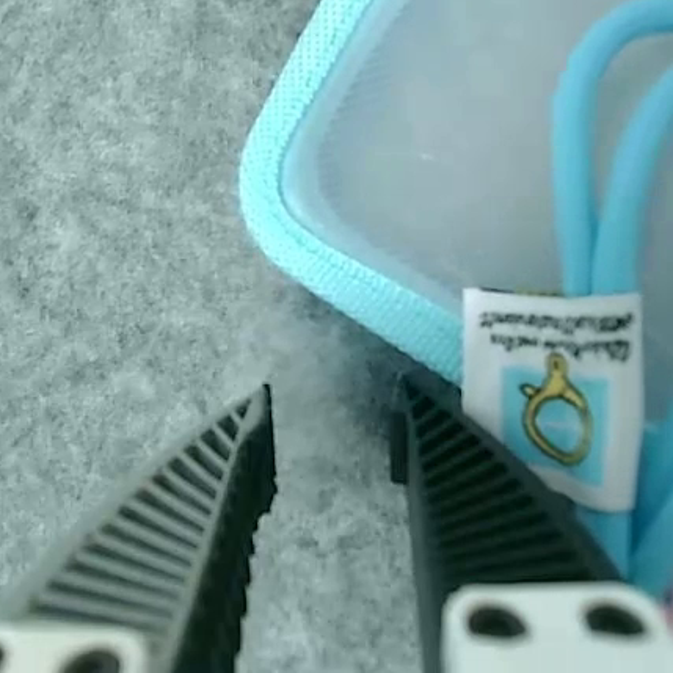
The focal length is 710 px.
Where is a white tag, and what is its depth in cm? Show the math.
Pixel: (551, 363)
Endpoints: (463, 397), (642, 402)
Span in the image = sqrt((642 - 463)^2 + (402 - 397)^2) = 179 px
Real span: about 2.5 cm
Distance from the camera = focal length * real span / span in the image = 710 * 2.5 / 179 = 9.9 cm
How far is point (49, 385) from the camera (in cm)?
18.0
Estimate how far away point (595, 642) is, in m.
0.066
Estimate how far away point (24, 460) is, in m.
0.180
